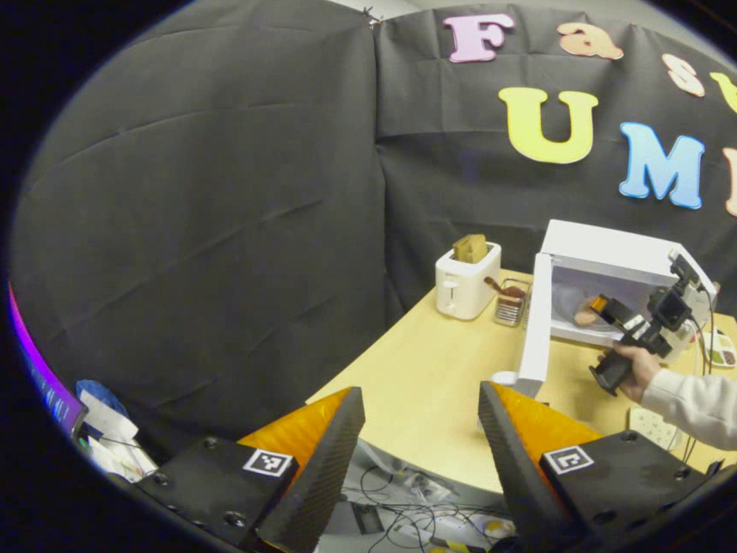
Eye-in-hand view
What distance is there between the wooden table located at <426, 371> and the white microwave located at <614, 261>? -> 51.1 centimetres
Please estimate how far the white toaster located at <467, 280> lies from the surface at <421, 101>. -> 81.3 centimetres
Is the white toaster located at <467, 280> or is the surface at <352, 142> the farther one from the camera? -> the surface at <352, 142>
